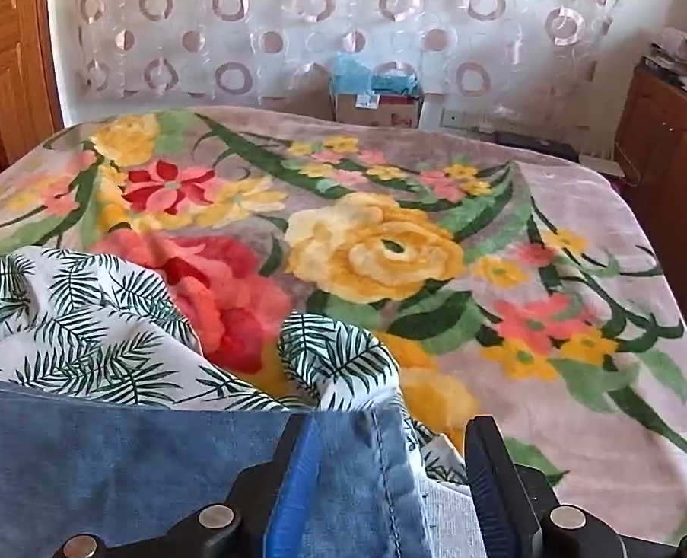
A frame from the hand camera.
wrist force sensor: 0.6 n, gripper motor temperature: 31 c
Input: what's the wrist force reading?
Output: 0.6 n
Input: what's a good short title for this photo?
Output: clothes on a flowery bed
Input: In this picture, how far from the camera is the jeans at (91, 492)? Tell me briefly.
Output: Looks like 17.2 cm.
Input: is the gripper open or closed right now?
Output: it's open, with a clear gap between the two fingers.
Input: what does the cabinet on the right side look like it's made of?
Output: it looks like it's made of reddish-brown wood.
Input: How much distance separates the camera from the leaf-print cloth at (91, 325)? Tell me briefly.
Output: Depth: 42.5 cm.
